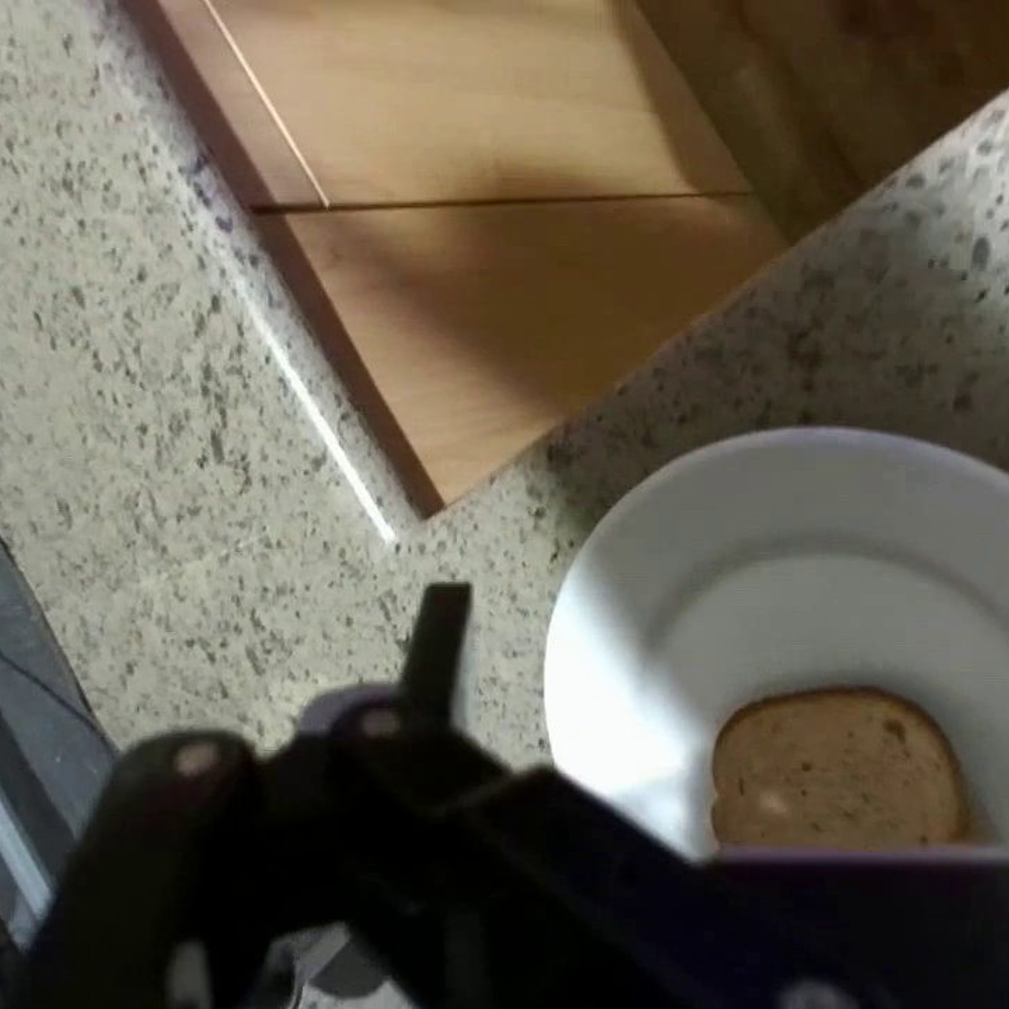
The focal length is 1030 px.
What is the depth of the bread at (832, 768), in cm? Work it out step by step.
True size ≈ 7.8 cm
Edge pixels: (712, 765), (959, 772)
Apparent size = sqrt((959 - 712)^2 + (772 - 765)^2) = 247 px
Depth = focal length * true size / apparent size = 1030 * 7.8 / 247 = 32.5 cm
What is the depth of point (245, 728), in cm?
51.7
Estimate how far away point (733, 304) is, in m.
0.34
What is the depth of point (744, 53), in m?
1.19
